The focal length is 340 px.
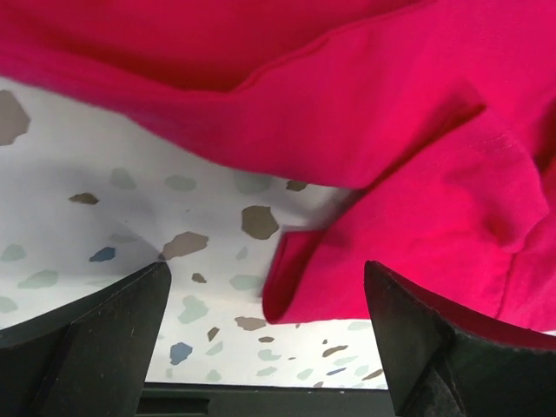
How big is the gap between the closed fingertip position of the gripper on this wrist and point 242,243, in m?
0.01

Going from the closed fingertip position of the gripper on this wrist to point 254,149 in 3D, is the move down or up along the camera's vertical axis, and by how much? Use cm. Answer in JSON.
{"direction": "up", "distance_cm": 4.4}

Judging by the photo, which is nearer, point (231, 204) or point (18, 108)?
point (18, 108)

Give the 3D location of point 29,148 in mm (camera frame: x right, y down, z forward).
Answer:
(-79, -19, 104)

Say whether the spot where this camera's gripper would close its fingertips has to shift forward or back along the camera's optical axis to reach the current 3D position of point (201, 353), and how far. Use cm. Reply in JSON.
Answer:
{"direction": "forward", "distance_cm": 4.8}

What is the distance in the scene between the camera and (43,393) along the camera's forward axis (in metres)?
0.07

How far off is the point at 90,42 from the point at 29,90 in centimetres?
2.3

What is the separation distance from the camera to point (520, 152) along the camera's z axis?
130mm

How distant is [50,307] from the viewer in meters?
0.14

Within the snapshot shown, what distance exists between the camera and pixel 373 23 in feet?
0.32

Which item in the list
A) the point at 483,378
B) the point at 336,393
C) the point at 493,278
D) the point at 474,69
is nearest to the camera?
the point at 483,378

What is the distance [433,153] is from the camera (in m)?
0.13

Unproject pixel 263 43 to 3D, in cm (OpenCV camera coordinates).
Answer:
(-0.6, -5.2, 10.4)

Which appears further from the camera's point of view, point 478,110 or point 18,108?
point 478,110

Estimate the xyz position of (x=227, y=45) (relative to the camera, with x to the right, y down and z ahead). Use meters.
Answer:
(-0.017, -0.050, 0.102)

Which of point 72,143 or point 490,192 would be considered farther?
point 490,192

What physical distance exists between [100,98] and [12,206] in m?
0.05

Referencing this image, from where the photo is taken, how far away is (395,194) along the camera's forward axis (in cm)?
14.5

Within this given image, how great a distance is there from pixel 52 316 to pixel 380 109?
11.3cm

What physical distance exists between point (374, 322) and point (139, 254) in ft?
0.33

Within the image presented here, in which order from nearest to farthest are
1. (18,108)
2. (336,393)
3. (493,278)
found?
(18,108) → (493,278) → (336,393)

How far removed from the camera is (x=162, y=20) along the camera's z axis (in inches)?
3.68

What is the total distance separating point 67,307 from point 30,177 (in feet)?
0.15

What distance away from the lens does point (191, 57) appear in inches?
3.98

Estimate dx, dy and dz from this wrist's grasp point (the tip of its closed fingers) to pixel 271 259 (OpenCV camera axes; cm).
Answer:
(0.2, -0.1, 1.6)

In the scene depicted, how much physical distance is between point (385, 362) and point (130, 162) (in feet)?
0.37

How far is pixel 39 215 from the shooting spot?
118 millimetres
